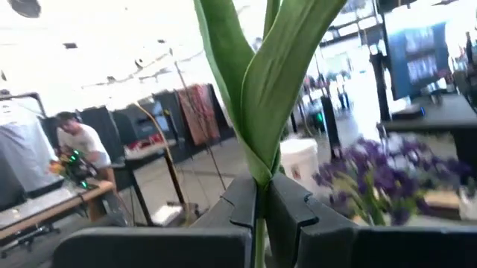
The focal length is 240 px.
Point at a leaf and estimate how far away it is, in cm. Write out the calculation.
Location: (280, 62)
Edges: (251, 61), (301, 82)
Size in the image = √((301 − 251)² + (82 − 61)²) = 54 px
Physical size ≈ 2.0 cm
Depth = focal length × physical size ÷ size in the image = 240 × 2.0 ÷ 54 = 8.9 cm
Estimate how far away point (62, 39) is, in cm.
305.9
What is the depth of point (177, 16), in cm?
379.4
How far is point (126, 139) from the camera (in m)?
2.611
